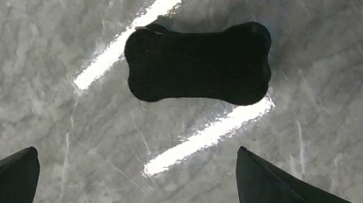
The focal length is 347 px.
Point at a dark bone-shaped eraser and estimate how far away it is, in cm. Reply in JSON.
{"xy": [198, 64], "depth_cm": 16.7}
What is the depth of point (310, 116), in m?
0.179
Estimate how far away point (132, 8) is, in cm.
18.9
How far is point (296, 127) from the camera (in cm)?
18.4
